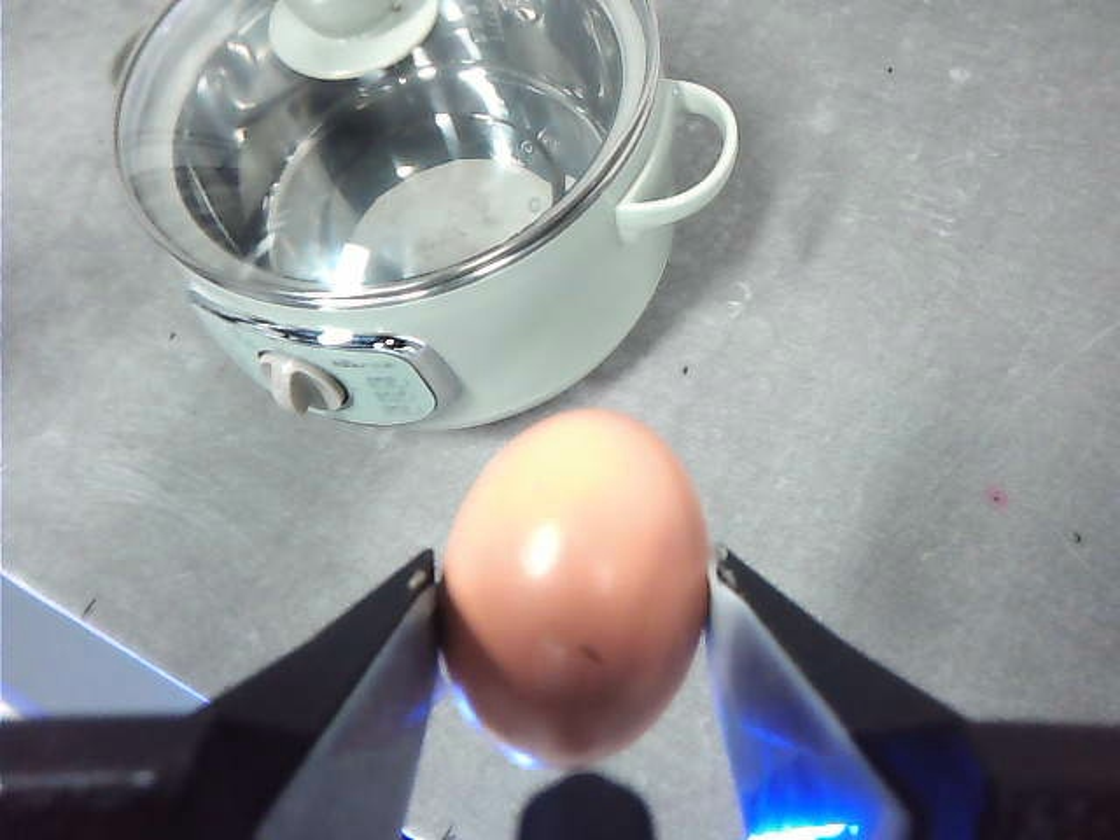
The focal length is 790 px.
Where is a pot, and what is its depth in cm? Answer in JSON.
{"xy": [417, 240], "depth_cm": 44.3}
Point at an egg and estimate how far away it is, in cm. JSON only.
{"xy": [573, 594], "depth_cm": 10.6}
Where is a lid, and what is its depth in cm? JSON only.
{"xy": [382, 184], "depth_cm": 47.2}
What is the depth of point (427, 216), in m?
0.456
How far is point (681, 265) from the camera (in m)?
0.449
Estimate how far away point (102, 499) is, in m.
0.428
